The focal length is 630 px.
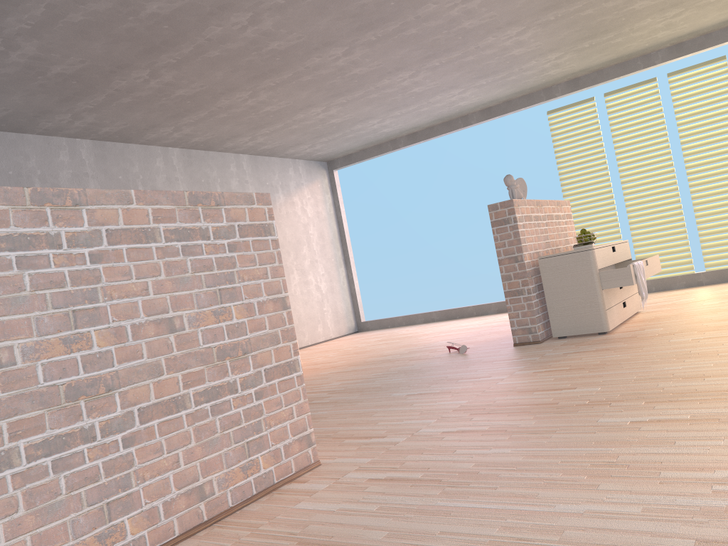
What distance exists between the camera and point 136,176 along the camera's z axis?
20.7 feet

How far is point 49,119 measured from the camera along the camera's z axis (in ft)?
17.1

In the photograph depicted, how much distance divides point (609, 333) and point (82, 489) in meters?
3.66

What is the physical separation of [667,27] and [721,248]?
2256 millimetres

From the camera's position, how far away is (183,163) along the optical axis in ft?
22.5

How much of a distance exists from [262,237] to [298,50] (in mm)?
2859

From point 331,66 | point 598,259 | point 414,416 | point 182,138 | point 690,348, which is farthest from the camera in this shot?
point 182,138

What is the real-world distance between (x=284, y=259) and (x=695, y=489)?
6.67 metres

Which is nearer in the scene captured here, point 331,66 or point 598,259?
point 598,259

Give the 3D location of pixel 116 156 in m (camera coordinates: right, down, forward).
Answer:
(-2.43, -1.14, 6.17)

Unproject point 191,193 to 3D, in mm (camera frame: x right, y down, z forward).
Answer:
(-575, -267, 2104)

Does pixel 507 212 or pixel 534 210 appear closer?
pixel 507 212

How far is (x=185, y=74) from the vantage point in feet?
15.7

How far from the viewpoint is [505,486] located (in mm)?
1808

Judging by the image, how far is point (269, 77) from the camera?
519 cm

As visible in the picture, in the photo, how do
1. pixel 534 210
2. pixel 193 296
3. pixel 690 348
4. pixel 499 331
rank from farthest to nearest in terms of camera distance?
pixel 499 331
pixel 534 210
pixel 690 348
pixel 193 296

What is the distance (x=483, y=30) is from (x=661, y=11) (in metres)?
1.62

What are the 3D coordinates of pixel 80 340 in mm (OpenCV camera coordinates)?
(-765, 181, 1702)

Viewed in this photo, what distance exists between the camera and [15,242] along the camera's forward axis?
160 centimetres

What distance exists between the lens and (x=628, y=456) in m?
1.87

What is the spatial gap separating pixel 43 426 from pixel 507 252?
11.7ft

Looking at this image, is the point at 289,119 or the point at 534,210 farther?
the point at 289,119

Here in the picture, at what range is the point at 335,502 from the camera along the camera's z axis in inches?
76.6
